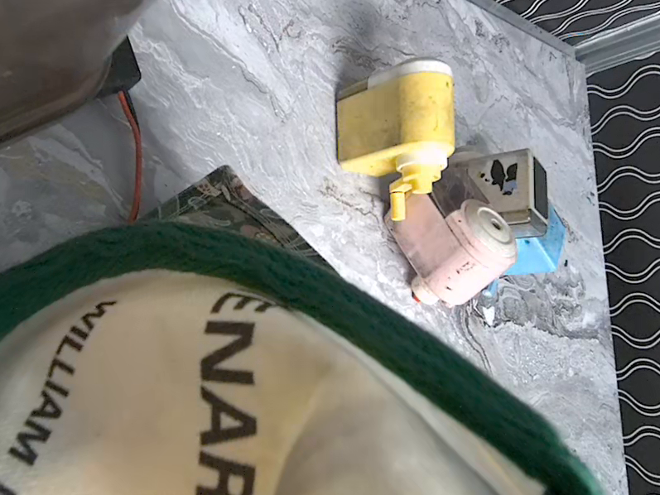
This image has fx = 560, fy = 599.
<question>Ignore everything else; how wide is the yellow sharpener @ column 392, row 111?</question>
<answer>about 8.7 centimeters</answer>
